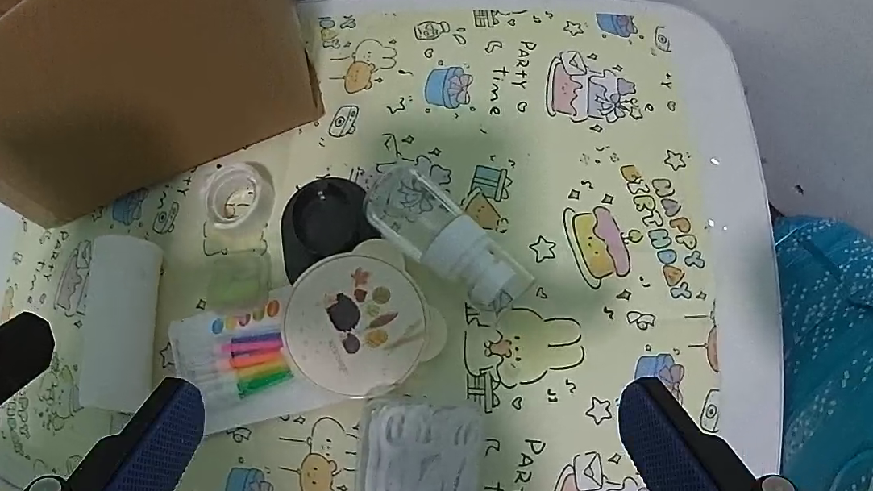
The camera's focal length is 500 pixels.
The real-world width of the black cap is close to 5.2 centimeters.
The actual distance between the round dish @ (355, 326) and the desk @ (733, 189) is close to 23.4 centimeters.
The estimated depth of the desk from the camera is 25.1 centimeters.
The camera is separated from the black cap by 27.1 centimeters.
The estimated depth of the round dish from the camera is 24.7 centimeters.
